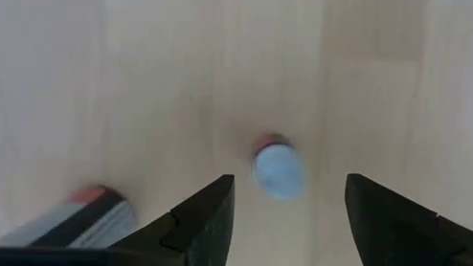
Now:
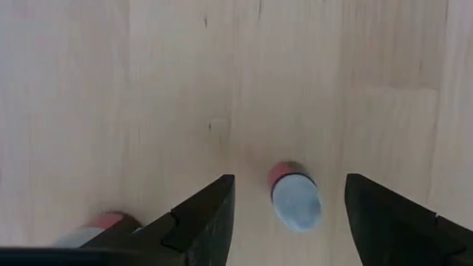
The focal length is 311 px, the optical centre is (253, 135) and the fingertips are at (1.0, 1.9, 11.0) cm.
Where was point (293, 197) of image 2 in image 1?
[276, 166]
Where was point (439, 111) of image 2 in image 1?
[417, 83]
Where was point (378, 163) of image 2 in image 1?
[358, 134]
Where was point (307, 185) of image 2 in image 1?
[289, 154]
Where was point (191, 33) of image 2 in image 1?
[172, 4]
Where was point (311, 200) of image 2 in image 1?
[293, 168]
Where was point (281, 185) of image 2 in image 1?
[264, 155]
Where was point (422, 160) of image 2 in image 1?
[400, 131]
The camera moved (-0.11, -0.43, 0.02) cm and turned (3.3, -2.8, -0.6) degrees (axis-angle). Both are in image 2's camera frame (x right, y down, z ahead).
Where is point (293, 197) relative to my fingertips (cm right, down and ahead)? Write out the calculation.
In image 1: (276, 166)
Lens distortion: small
Corrected for the turn = (276, 166) rotated by (-3.3, 2.8, 0.6) degrees = (291, 185)
Disparity in y = 185 − 197 = -12 px
Pixels from centre = 185 − 135 = 50 px
Depth = (focal length × move down − pixels from centre × move ahead) / disparity = (311 × (-0.43) − 50 × 0.02) / (-12) = (-133.73 − 1) / (-12) = -134.73 / (-12) = 11.2 cm
Right of the camera = (x − centre x) × depth / focal length = (293 − 253) × 11.2 / 311 = 1.4 cm
Down from the camera = (y − centre y) × depth / focal length = (197 − 135) × 11.2 / 311 = 2.2 cm
Offset = (right, down, depth) − fingertips = (1.4, 2.2, 11.2) − (1.0, 1.9, 11.0) = (0.4, 0.3, 0.2) cm
Between the fingers? yes
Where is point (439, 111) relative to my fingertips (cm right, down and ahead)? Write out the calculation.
In image 1: (417, 83)
Lens distortion: small
Corrected for the turn = (417, 83) rotated by (-3.3, 2.8, 0.6) degrees = (436, 102)
Disparity in y = 102 − 111 = -9 px, too small to triangulate
Depth by eye ≈ 14.2 cm
Right of the camera = (x − centre x) × depth / focal length = (439 − 253) × 14.2 / 311 = 8.5 cm
Down from the camera = (y − centre y) × depth / focal length = (111 − 135) × 14.2 / 311 = -1.1 cm
Offset = (right, down, depth) − fingertips = (8.5, -1.1, 14.2) − (1.0, 1.9, 11.0) = (7.5, -3.0, 3.2) cm
Between the fingers? no
